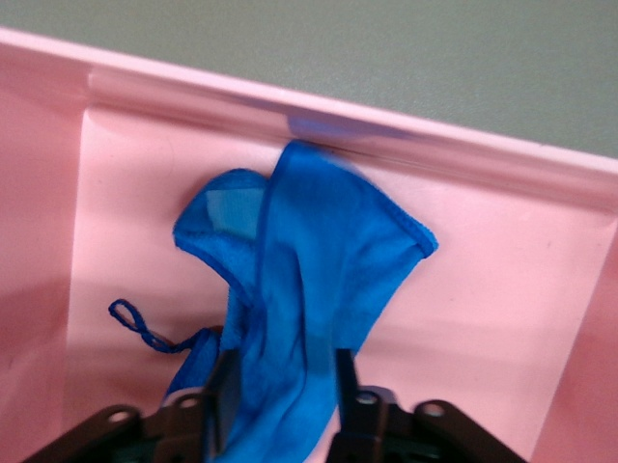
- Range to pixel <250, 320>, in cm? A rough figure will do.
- The camera is 20 cm from pixel <250, 320>.
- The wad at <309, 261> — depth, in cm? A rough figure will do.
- Roughly 18 cm.
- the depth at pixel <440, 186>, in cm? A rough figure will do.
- About 20 cm from the camera.
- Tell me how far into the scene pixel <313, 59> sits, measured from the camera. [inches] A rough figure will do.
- Its depth is about 7 in.
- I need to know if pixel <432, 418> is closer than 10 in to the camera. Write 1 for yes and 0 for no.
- 1
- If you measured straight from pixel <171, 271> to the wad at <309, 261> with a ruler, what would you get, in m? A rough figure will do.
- I get 0.08 m.
